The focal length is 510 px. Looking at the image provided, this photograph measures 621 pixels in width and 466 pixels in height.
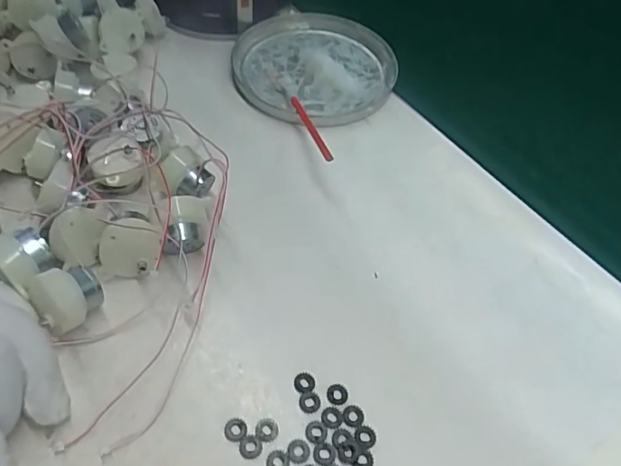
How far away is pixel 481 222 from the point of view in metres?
0.332

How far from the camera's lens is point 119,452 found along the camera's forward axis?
0.234 m

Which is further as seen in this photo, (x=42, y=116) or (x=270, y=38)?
(x=270, y=38)

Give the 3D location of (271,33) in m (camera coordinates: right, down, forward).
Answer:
(-0.034, -0.173, 0.442)

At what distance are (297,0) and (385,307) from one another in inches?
12.82

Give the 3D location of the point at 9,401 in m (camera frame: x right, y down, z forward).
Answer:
(-0.129, 0.072, 0.217)

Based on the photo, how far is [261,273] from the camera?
29.4cm

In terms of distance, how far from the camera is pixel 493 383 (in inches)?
10.51

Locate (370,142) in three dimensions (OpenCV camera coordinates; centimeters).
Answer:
(4.5, -6.8, 38.3)

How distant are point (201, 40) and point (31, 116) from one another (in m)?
0.172

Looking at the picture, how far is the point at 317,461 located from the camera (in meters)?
0.240

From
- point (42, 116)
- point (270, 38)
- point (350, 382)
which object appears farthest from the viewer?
point (270, 38)

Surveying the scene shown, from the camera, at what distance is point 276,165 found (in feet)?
1.166

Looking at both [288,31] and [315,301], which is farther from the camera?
[288,31]

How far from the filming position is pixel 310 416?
25.3cm

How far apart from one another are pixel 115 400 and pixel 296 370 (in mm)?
90

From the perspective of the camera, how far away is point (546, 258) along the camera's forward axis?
0.325 metres

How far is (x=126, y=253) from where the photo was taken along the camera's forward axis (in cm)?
27.6

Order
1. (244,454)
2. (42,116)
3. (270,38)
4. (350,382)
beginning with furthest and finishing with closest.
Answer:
(270,38), (42,116), (350,382), (244,454)

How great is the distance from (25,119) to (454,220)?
0.906ft

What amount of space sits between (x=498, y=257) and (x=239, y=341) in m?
0.165

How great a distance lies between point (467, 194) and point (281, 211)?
0.126 metres

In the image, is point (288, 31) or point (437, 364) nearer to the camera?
point (437, 364)
